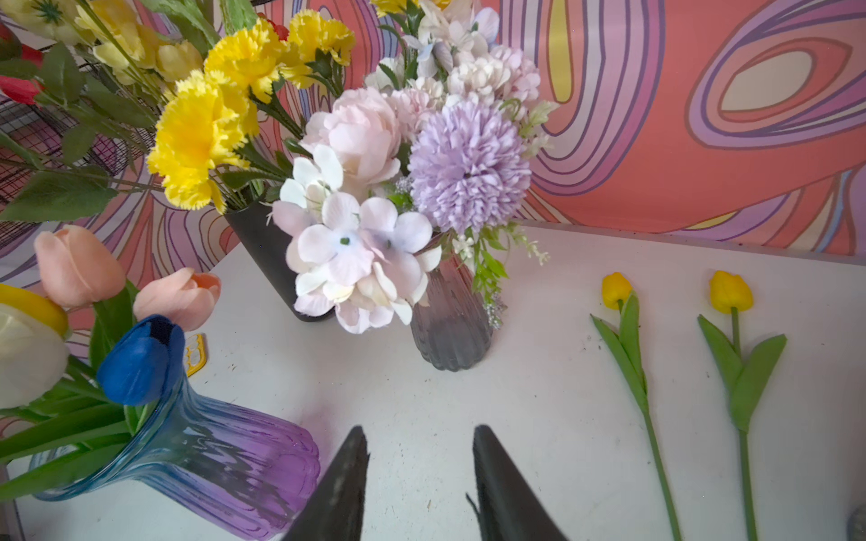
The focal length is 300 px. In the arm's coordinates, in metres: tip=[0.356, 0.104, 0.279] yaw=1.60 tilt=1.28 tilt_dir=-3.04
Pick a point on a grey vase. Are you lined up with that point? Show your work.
Grey vase: at (450, 338)
Going straight down, the gripper lands: below the image
Error right in the image ≈ -0.012 m
Error up in the image ≈ 0.171 m
Image right, in the arm's axes = (cos(yaw), sin(yaw)) = (cos(1.60), sin(1.60)) = (-0.029, 1.000)
Image up, in the arm's axes = (-sin(yaw), cos(yaw)) = (-1.000, -0.029)
Move = error right × image right + error up × image up = -0.012 × (-0.029, 1.000) + 0.171 × (-1.000, -0.029) = (-0.171, -0.017) m
Goal = tip + move = (0.356, 0.104) + (-0.171, -0.017) = (0.185, 0.087) m
Length of the move = √((-0.171)² + (-0.017)²) = 0.172 m
Lined up (within 0.02 m)? 0.172 ≥ 0.02, so no
